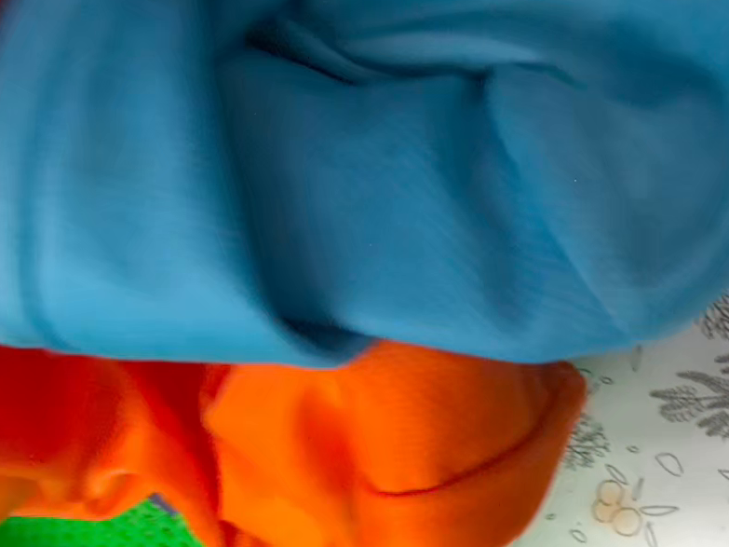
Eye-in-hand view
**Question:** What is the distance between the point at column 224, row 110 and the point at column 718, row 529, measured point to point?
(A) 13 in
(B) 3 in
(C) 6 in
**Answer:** C

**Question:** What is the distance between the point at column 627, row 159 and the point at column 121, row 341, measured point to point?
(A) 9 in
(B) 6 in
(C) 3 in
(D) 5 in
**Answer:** C

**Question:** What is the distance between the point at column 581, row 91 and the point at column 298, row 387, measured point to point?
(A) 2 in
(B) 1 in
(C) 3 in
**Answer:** C

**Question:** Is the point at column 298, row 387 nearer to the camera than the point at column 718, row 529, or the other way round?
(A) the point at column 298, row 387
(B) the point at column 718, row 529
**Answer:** A

